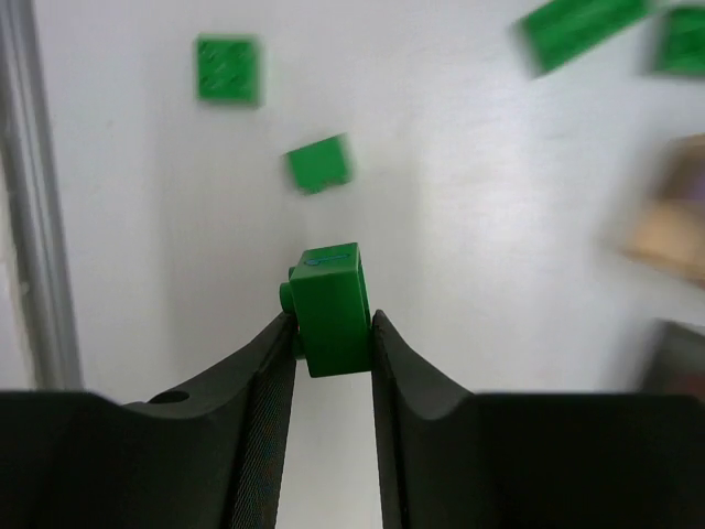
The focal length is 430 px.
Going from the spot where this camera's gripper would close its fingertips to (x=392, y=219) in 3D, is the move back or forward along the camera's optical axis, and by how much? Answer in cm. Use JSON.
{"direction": "forward", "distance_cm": 10.4}

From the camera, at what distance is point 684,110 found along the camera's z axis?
0.235m

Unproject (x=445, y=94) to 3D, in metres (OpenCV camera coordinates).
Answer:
(0.052, -0.098, 0.239)

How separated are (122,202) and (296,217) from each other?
10.7cm

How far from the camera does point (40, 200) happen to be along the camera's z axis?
0.262 m

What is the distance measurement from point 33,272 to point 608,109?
14.10 inches

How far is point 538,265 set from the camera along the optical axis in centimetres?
25.5

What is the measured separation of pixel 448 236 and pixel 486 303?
1.86 inches

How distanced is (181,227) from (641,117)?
0.892ft

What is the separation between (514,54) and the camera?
0.767 ft

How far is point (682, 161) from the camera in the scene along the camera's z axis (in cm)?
23.9

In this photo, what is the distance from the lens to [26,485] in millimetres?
30

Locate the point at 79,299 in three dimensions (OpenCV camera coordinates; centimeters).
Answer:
(-17.4, 1.8, 27.3)

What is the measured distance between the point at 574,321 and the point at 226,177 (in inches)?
8.89

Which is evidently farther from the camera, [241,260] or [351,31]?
[241,260]

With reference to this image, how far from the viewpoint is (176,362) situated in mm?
277

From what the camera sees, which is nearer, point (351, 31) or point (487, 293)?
point (351, 31)

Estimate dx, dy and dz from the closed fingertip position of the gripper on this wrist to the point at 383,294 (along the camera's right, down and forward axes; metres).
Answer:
(0.025, -0.002, 0.113)

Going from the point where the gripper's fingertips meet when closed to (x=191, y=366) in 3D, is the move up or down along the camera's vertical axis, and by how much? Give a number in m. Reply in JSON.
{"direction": "down", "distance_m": 0.045}

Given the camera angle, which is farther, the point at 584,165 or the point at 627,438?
the point at 584,165

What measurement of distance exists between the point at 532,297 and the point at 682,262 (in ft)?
0.254

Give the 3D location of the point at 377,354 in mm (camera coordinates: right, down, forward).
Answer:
(6, 21, 110)

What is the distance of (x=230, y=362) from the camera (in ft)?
0.315

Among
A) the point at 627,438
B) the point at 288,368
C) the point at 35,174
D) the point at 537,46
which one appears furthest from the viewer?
the point at 35,174

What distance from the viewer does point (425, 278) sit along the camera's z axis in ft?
0.852

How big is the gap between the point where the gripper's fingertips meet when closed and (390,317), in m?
0.120

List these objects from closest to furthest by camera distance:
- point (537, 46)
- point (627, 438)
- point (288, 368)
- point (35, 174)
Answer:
1. point (627, 438)
2. point (288, 368)
3. point (537, 46)
4. point (35, 174)
